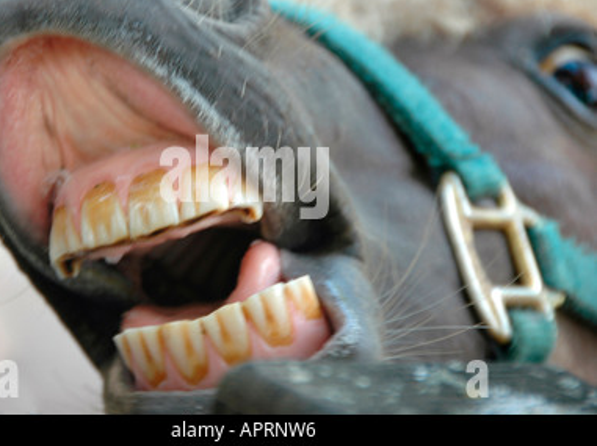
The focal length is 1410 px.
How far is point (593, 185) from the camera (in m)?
0.53
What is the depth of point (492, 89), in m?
0.53
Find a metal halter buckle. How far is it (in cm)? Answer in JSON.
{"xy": [517, 249], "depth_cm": 48.8}
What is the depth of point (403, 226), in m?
0.47
